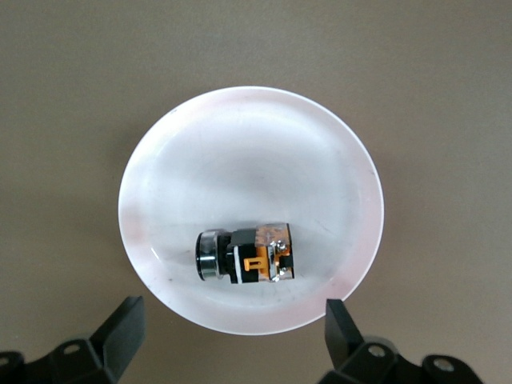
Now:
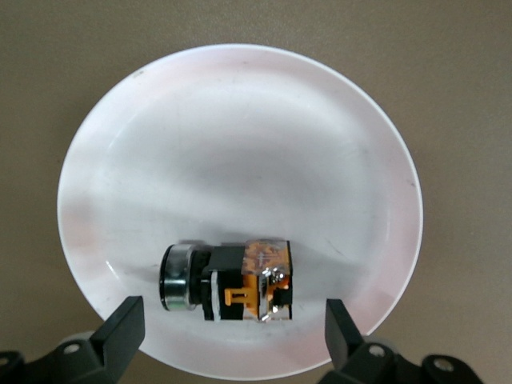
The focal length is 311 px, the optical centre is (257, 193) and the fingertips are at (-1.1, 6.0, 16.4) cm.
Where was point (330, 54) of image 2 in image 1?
[306, 85]
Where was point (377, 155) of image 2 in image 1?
[346, 154]
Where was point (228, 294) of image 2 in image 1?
[246, 263]
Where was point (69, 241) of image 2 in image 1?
[126, 236]
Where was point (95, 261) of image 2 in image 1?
[144, 250]
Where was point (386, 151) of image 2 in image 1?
[352, 151]
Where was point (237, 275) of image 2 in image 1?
[252, 248]
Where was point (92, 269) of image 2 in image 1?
[142, 256]
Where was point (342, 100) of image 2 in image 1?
[316, 118]
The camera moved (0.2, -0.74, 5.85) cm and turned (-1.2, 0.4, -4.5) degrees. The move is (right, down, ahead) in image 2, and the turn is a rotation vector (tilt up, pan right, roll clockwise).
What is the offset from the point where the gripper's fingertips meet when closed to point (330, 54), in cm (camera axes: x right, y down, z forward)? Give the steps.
Same point in image 1: (306, 85)
Lens distortion: small
Corrected for the turn = (306, 85) rotated by (1.2, -0.4, 4.5) degrees = (313, 82)
Shift in y = 82 − 54 = 28 px
Pixels from centre = 82 − 193 = -111 px
Depth = (focal length × move down − pixels from centre × move ahead) ÷ shift = (311 × (-0.74) − (-111) × 5.85) ÷ 28 = (-230.14 − (-649.35)) ÷ 28 = 419.21 ÷ 28 = 15.0 cm
Right of the camera = (x − centre x) × depth ÷ focal length = (330 − 257) × 15.0 ÷ 311 = 3.5 cm
Down from the camera = (y − centre y) × depth ÷ focal length = (54 − 193) × 15.0 ÷ 311 = -6.7 cm
From the fingertips = (right, down, depth) − fingertips = (3.5, -6.7, 15.0) − (-1.1, 6.0, 16.4) = (4.6, -12.7, -1.4) cm
Would closing now pinch that exact spot? no
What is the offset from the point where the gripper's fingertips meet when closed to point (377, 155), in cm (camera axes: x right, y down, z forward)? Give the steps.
Same point in image 1: (346, 154)
Lens distortion: small
Corrected for the turn = (346, 154) rotated by (1.2, -0.4, 4.5) degrees = (347, 154)
Shift in x = 347 − 377 = -30 px
Pixels from centre = 347 − 257 = 90 px
Depth = (focal length × move right − pixels from centre × move ahead) ÷ shift = (311 × 0.2 − 90 × 5.85) ÷ (-30) = (62.2 − 526.5) ÷ (-30) = -464.3 ÷ (-30) = 15.5 cm
Right of the camera = (x − centre x) × depth ÷ focal length = (377 − 257) × 15.5 ÷ 311 = 6.0 cm
Down from the camera = (y − centre y) × depth ÷ focal length = (155 − 193) × 15.5 ÷ 311 = -1.9 cm
From the fingertips = (right, down, depth) − fingertips = (6.0, -1.9, 15.5) − (-1.1, 6.0, 16.4) = (7.1, -7.9, -0.9) cm
Would closing now pinch that exact spot? no
